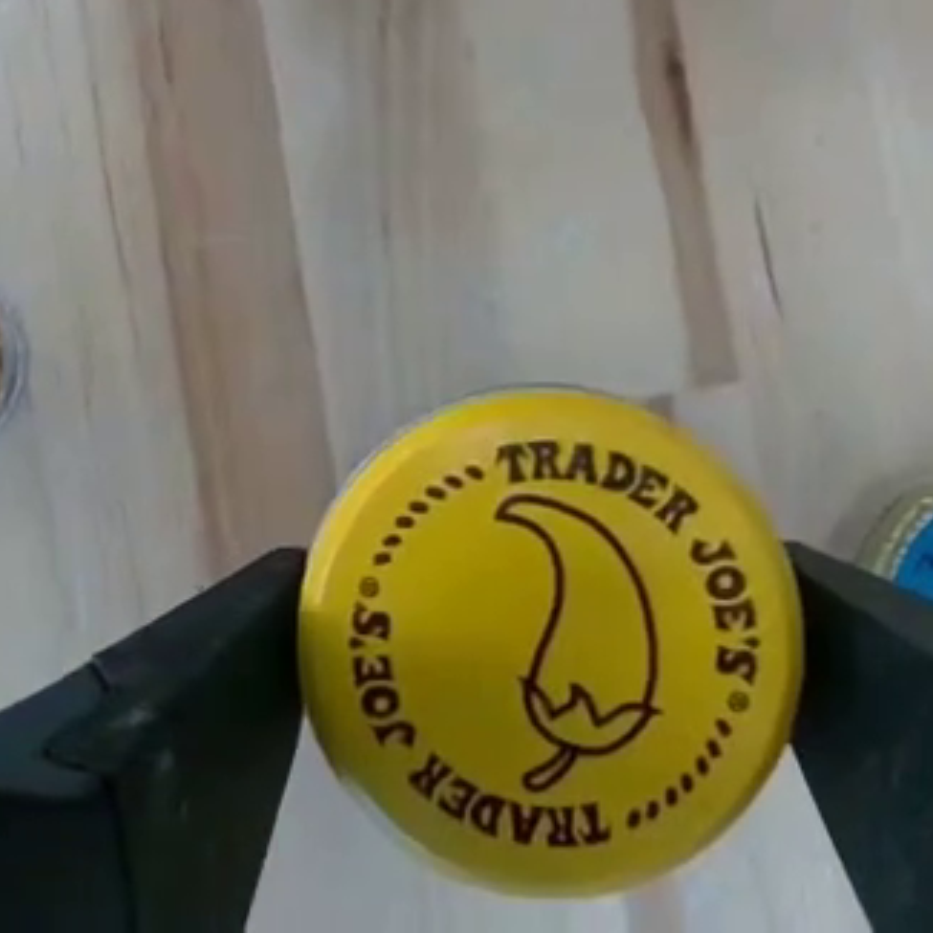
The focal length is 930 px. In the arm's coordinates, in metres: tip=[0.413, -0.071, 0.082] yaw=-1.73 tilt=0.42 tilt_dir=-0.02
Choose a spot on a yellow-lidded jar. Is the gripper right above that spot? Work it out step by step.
Yellow-lidded jar: pixel (552, 638)
Spot straight below the gripper: (525, 586)
Offset right in the image: about 0.002 m
Offset up in the image: about -0.002 m
Image right, in the arm's axes = (cos(yaw), sin(yaw)) = (cos(-1.73), sin(-1.73)) = (-0.159, -0.987)
Image up, in the arm's axes = (-sin(yaw), cos(yaw)) = (0.987, -0.159)
Move = offset right * image right + offset up * image up = 0.002 * (-0.159, -0.987) + (-0.002) * (0.987, -0.159) = (-0.002, -0.002) m
Target = tip + move = (0.413, -0.071) + (-0.002, -0.002) = (0.411, -0.073) m
Distance to move = sqrt((-0.002)^2 + (-0.002)^2) = 0.003 m
Lined up (within 0.02 m)? 0.003 < 0.02, so yes
